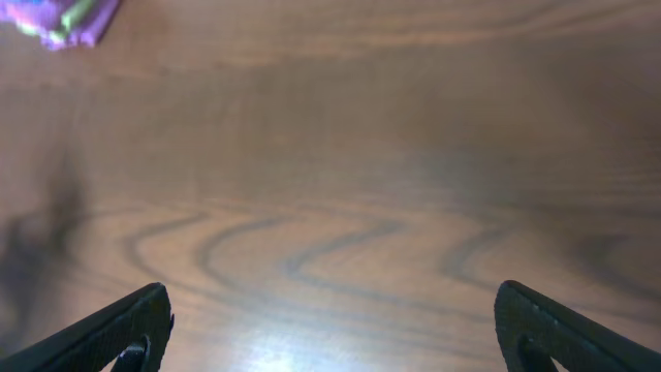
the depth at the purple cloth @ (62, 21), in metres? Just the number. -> 0.449
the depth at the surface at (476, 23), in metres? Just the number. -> 0.323
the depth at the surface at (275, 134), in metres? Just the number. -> 0.352
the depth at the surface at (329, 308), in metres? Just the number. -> 0.283
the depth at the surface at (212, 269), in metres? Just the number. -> 0.326
